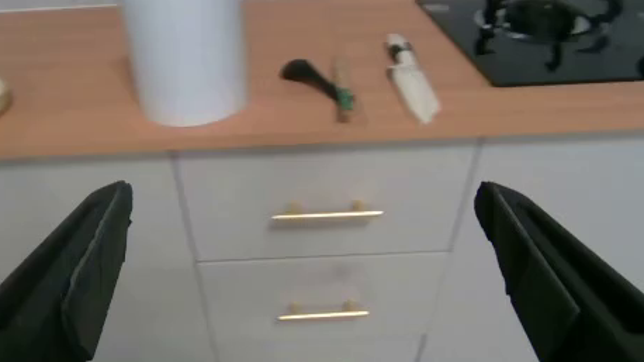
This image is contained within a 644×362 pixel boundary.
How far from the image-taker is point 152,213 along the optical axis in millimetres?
611

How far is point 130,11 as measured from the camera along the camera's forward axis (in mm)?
474

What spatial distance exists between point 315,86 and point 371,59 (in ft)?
0.445

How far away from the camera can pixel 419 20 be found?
880 mm

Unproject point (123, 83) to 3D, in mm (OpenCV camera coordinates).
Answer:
(-285, -139, 646)

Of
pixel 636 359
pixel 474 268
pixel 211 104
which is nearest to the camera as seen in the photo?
pixel 636 359

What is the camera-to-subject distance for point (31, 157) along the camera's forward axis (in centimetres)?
53.6

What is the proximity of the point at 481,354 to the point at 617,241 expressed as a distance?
1.094ft

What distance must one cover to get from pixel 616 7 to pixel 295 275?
2.323 ft

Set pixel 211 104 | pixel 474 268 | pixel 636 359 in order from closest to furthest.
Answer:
pixel 636 359 < pixel 211 104 < pixel 474 268

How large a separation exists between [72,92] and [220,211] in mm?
268

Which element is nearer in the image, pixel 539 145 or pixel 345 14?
pixel 539 145

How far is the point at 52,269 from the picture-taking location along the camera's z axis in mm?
89

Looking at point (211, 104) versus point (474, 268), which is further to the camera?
point (474, 268)

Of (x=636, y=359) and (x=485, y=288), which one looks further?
(x=485, y=288)

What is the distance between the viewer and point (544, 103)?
0.642 metres

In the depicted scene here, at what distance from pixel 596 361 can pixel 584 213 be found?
71.4cm

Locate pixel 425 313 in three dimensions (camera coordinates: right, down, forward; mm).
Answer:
(179, 234, 830)

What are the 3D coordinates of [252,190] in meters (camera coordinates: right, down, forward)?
(-0.093, 0.014, 0.609)

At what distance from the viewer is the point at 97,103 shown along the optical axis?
59.5cm

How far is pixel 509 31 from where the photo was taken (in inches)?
32.13

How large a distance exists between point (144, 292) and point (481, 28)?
0.712m

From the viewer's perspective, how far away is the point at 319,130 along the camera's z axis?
0.557 meters
